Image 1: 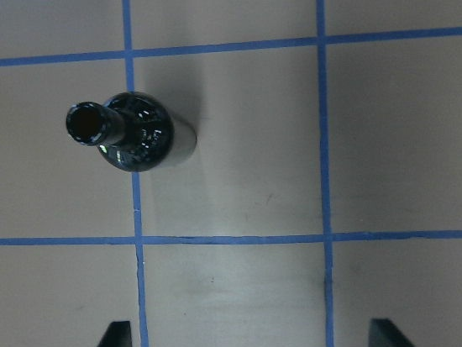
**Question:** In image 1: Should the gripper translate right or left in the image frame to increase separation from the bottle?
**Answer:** right

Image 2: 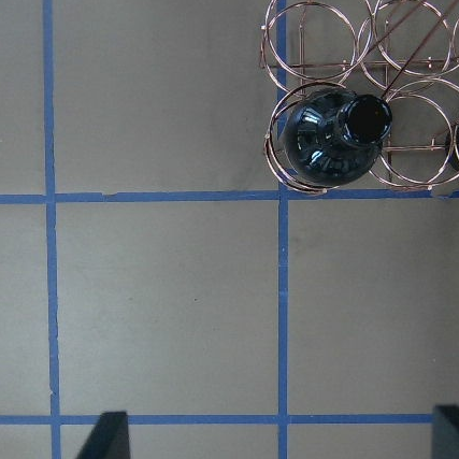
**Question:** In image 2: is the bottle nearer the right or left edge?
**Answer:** right

